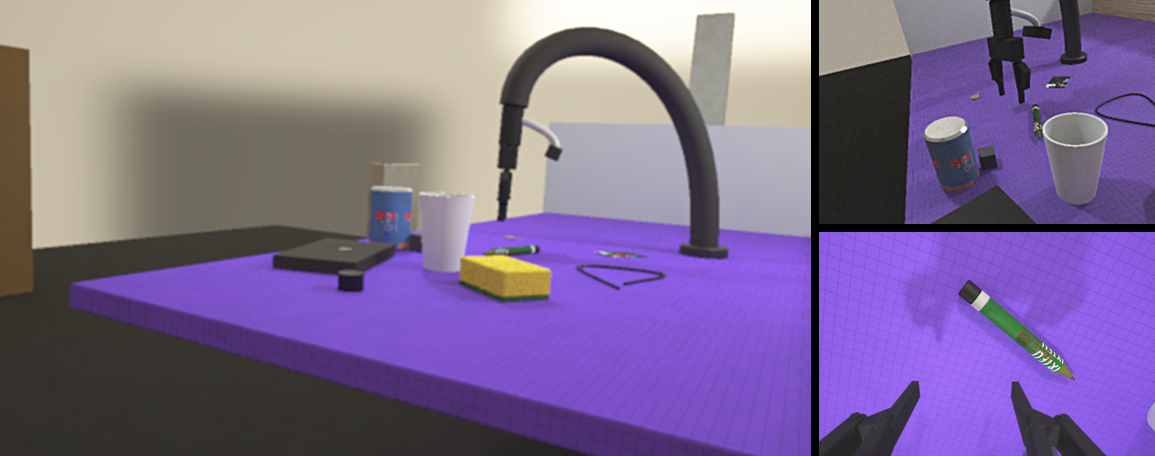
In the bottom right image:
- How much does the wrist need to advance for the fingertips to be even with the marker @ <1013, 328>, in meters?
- About 0.042 m.
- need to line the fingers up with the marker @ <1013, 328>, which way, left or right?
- I'm going with right.
